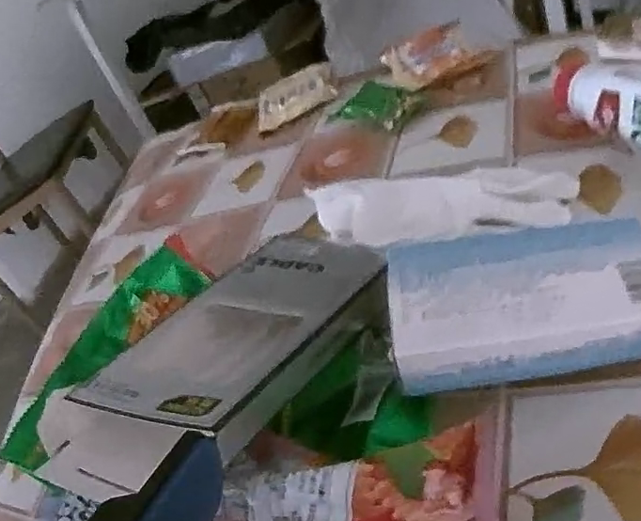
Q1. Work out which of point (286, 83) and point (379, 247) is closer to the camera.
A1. That's point (379, 247).

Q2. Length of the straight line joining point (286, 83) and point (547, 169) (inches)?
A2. 13.8 inches

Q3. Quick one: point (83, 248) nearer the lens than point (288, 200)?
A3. no

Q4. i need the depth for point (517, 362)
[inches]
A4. About 9.0 inches.

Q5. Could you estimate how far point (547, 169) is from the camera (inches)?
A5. Looks like 14.4 inches.

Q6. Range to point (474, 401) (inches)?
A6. The camera is 10.2 inches from point (474, 401).

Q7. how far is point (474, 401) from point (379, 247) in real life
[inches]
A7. 4.1 inches or so.

